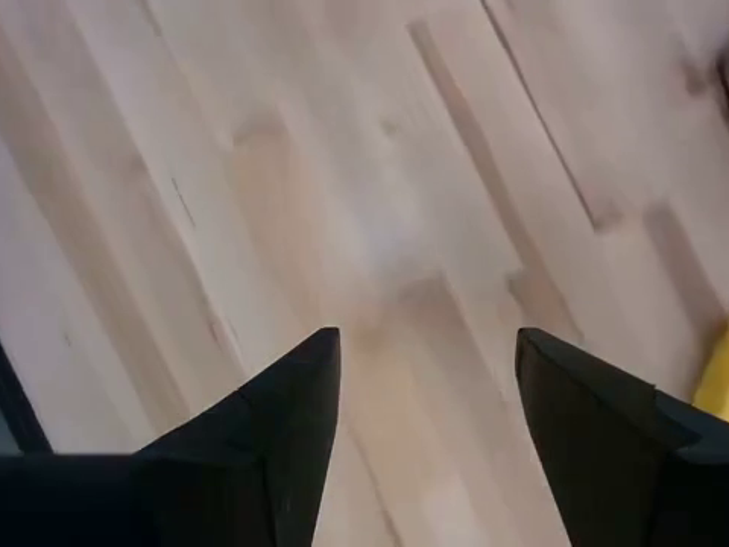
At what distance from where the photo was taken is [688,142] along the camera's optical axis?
259 millimetres

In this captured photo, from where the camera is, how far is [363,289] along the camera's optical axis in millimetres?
293

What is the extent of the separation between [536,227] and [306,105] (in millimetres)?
152

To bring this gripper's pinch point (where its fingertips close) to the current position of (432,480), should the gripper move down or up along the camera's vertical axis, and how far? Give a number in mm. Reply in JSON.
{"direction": "down", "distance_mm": 105}

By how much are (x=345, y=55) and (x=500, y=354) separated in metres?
0.196

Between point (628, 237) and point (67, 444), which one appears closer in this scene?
point (628, 237)

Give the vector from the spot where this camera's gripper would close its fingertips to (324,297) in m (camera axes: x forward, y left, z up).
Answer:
(0.188, 0.041, 0.004)

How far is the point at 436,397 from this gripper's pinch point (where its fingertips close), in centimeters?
19.0

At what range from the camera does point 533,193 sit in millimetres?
274

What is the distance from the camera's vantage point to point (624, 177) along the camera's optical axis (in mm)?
266

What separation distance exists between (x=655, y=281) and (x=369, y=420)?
0.182 meters

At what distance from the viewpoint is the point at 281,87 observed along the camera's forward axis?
295mm

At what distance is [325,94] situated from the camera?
291 millimetres

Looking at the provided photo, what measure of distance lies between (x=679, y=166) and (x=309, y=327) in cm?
22.9

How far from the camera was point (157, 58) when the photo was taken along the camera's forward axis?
1.004ft

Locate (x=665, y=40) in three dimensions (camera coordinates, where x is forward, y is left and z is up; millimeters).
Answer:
(259, -166, 128)

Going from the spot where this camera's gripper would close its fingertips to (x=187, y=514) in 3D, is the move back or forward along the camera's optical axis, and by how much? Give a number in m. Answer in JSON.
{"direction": "back", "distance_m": 0.068}

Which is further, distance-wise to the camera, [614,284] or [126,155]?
[126,155]

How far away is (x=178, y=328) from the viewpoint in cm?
31.2

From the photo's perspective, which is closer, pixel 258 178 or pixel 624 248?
pixel 624 248

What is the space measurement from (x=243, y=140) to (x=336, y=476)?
0.689 feet

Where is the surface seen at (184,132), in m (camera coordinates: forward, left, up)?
(0.306, 0.109, 0.085)

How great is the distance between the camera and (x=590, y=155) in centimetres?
26.8

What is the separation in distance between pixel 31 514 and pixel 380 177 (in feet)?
0.869

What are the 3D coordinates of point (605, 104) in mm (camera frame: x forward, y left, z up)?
(266, -134, 94)
